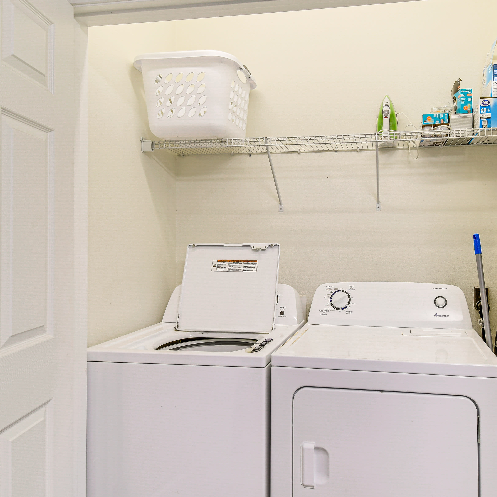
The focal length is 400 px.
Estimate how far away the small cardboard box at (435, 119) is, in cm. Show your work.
Edges: (422, 119), (449, 118)
True size across the line of sight ≈ 12.9 cm
Apparent size = √((449 - 422)² + (119 - 118)²) = 27 px
Distance from the camera = focal length × true size / apparent size = 400 × 12.9 / 27 = 191.1 cm
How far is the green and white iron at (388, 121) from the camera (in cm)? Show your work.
Edges: (387, 95), (387, 147)
True size across the line of sight ≈ 26.2 cm
Apparent size = 147 - 95 = 52 px
Distance from the camera = focal length × true size / apparent size = 400 × 26.2 / 52 = 201.5 cm
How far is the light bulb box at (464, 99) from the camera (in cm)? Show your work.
Edges: (463, 88), (463, 113)
True size across the line of sight ≈ 11.7 cm
Apparent size = 113 - 88 = 25 px
Distance from the camera = focal length × true size / apparent size = 400 × 11.7 / 25 = 187.2 cm
